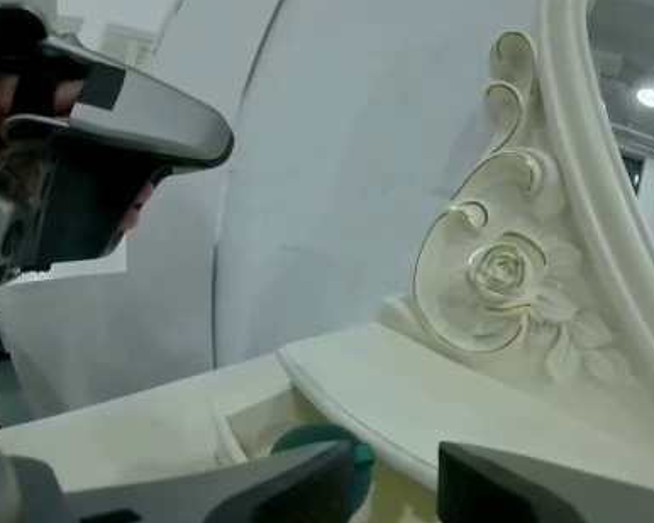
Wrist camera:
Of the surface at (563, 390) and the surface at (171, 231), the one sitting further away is the surface at (171, 231).
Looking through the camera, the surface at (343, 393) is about 15 cm away.
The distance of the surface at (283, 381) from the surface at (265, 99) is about 65 cm.
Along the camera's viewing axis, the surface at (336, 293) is 40 cm out.
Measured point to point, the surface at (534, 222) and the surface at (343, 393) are 20 cm apart.
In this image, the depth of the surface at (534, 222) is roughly 16 cm.
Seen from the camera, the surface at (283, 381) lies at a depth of 18 cm.
